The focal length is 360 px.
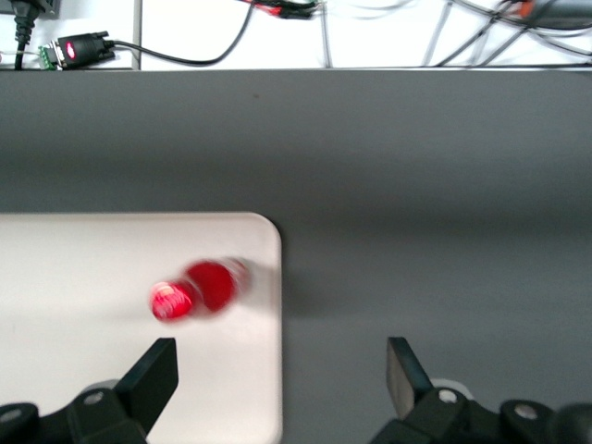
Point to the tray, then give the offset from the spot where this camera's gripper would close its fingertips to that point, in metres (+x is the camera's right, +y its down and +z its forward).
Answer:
[92,278], offset (-0.233, 0.013, 0.260)

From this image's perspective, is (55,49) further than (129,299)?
Yes

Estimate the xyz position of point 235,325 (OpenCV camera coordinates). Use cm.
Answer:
(-7.4, 11.8, 40.9)

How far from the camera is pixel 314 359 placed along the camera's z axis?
1.333ft

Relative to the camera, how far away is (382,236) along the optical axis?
0.419 meters

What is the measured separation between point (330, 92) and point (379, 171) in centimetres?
11.5

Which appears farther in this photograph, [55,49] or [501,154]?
[55,49]

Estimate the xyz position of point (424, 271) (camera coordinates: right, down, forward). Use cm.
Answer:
(14.4, 5.7, 41.5)

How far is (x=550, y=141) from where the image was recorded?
431 millimetres

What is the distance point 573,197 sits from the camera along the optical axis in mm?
423

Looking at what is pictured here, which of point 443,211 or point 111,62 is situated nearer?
point 443,211

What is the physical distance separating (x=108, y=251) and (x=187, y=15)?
1.076ft

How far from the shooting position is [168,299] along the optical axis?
0.261m

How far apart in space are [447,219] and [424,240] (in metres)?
0.038

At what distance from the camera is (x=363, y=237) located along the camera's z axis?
419mm

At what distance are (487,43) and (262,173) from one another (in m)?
0.346

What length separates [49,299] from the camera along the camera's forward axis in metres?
0.412

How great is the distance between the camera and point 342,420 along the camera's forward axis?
400 mm
